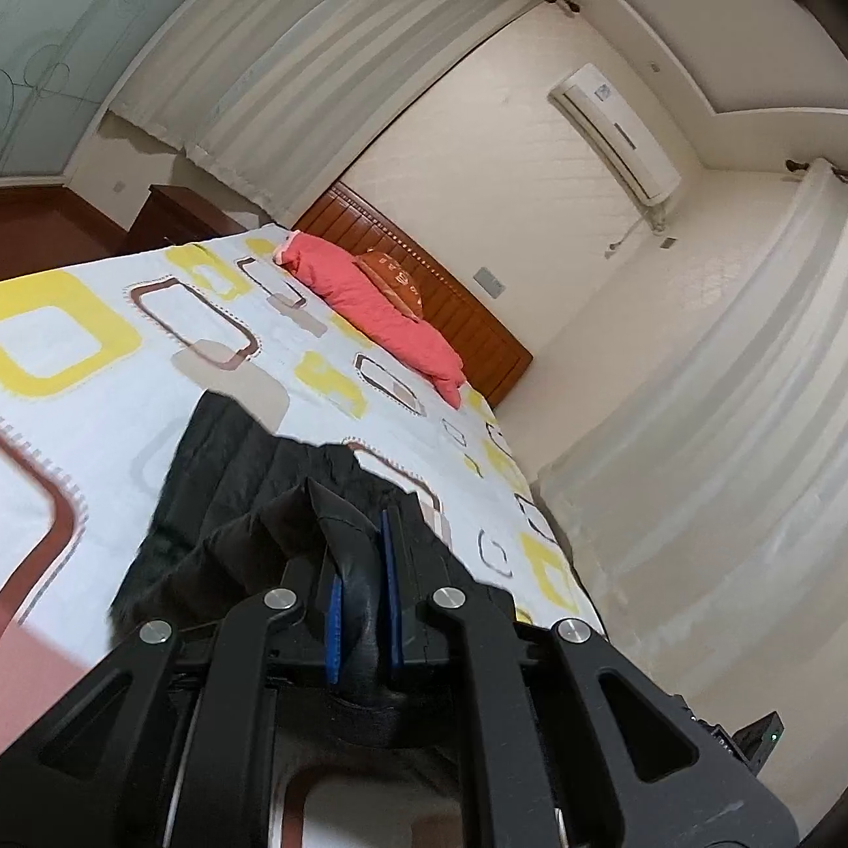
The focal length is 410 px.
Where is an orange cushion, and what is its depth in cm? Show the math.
Pixel: (378, 266)
Edges: (366, 252), (423, 312)
Size in pixels = sqrt((423 - 366)^2 + (312 - 252)^2) = 83 px
Real size ≈ 33.2 cm
Distance = focal length * real size / size in pixels = 410 * 33.2 / 83 = 164.0 cm
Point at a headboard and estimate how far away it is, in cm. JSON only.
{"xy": [494, 357], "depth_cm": 205.6}
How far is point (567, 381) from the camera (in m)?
1.740
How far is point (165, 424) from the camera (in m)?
0.433
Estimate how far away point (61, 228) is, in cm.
148.4
